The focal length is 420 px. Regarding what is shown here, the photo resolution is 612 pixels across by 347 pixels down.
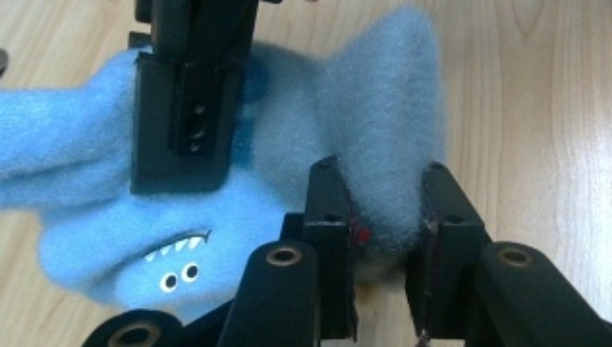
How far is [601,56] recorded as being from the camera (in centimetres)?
17.3

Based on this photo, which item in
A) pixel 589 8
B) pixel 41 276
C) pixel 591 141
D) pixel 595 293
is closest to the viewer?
pixel 595 293

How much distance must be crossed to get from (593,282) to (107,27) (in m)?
0.33

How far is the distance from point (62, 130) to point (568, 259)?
0.534 ft

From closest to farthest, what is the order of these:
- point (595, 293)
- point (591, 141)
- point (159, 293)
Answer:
point (159, 293), point (595, 293), point (591, 141)

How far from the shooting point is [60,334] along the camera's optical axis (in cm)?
21.6

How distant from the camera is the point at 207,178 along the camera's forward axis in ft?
0.33

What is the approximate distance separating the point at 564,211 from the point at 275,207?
0.12 m

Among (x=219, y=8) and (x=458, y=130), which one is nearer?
(x=219, y=8)

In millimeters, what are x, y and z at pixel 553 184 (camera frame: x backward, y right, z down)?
(-159, 98, 4)

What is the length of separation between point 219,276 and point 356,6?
0.603 feet

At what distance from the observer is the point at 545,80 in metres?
0.18

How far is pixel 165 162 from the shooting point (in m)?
0.10

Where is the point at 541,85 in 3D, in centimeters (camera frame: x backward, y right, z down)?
(-17.7, 10.4, -3.9)

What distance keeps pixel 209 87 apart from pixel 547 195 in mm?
136

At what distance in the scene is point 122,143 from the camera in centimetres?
9.8

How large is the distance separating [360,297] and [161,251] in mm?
89

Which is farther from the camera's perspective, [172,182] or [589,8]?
[589,8]

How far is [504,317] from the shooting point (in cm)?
6.0

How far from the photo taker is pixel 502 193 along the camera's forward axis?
0.541 feet

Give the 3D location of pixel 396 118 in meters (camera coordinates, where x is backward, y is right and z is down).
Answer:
(-0.085, 0.019, -0.011)

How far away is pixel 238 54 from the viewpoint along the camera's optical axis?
0.10 meters

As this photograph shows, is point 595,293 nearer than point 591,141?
Yes
